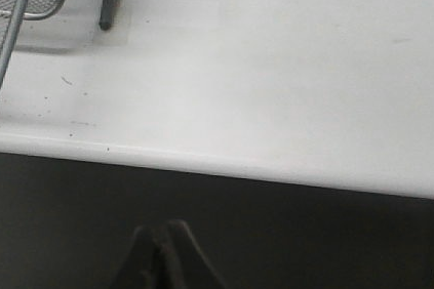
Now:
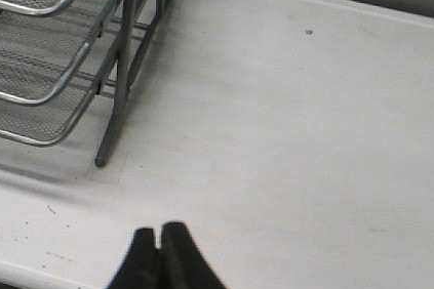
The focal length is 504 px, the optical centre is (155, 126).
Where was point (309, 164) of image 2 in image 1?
out of view
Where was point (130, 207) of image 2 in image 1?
[143, 64]
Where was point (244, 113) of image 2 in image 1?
out of view
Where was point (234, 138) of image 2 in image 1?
out of view
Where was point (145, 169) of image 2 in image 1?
[152, 23]
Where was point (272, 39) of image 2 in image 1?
out of view
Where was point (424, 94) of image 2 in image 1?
out of view
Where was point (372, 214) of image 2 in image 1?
[396, 25]
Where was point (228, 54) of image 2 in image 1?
out of view
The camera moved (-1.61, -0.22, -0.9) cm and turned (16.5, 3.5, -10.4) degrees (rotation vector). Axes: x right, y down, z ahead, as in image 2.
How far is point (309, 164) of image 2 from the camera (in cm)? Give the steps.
Same point in image 1: out of view, so can't triangulate
Depth by eye ≈ 47.4 cm
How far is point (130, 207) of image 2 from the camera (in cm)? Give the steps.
Same point in image 1: (143, 64)
Lens distortion: small
Corrected for the turn = (143, 64) rotated by (-16.5, -3.5, 10.4) degrees = (110, 205)
Parallax in x = 110 − 130 = -20 px
Pixels from centre = 110 − 155 = -45 px
Depth = (focal length × move right − pixels from centre × move ahead) / parallax = (504 × (-1.61) − (-45) × (-0.9)) / (-20) = (-811.44 − 40.5) / (-20) = -851.94 / (-20) = 42.6 cm
